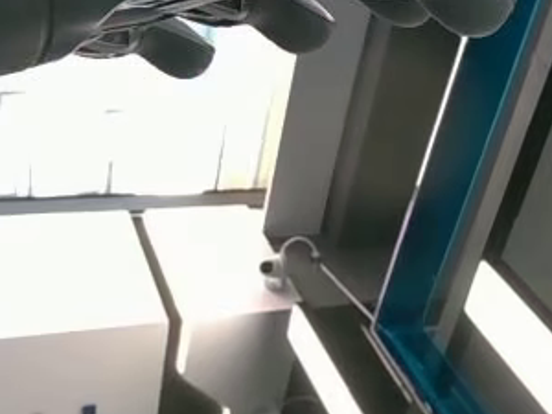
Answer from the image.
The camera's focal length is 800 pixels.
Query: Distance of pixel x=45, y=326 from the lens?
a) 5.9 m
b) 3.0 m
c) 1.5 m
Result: b) 3.0 m
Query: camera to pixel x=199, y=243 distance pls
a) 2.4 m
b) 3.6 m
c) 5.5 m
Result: b) 3.6 m
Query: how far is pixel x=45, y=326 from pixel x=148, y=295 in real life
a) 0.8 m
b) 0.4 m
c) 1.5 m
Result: b) 0.4 m
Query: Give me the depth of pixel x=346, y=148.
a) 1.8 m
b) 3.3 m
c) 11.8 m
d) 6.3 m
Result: b) 3.3 m
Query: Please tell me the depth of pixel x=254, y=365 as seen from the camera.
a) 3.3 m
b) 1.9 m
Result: a) 3.3 m
